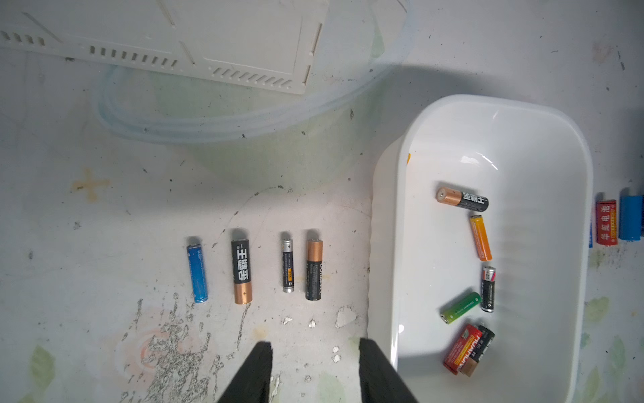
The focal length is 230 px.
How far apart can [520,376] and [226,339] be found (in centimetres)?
25.8

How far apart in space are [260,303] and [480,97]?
0.221 metres

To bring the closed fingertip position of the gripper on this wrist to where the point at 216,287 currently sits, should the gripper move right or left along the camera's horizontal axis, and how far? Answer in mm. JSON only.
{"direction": "left", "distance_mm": 83}

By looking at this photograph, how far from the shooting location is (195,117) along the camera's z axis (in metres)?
0.180

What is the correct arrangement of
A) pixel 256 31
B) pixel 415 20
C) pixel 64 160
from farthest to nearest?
1. pixel 415 20
2. pixel 64 160
3. pixel 256 31

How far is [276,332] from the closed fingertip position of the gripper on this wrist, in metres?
0.122

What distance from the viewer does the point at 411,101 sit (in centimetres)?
21.0

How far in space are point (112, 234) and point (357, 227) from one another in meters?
0.200

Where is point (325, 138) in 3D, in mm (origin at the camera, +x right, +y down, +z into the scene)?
(9, -62, 199)

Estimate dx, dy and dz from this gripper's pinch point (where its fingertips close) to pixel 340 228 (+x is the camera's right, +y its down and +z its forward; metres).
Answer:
(0.022, -0.038, 0.111)

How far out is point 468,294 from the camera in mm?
229

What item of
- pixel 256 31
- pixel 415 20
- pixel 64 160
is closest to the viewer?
pixel 256 31

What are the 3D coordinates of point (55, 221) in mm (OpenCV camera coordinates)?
(-195, 5, 168)

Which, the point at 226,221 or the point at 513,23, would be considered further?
the point at 513,23

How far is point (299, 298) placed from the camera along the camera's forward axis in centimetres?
20.3

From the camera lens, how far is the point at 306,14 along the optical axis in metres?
0.115

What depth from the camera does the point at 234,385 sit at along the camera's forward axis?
0.223 feet

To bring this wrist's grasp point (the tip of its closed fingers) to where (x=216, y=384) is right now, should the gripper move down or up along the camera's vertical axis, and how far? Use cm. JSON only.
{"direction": "down", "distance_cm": 8.6}

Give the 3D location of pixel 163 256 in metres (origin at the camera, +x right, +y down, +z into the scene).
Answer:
(-0.123, 0.031, 0.182)

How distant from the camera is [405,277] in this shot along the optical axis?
0.703ft

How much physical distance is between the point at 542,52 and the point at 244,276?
1.186ft

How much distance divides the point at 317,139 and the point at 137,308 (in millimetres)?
196

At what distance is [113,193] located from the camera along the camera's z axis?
174mm

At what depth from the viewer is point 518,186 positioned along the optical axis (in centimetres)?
22.2

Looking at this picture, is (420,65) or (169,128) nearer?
(169,128)

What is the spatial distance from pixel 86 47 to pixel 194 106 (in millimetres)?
66
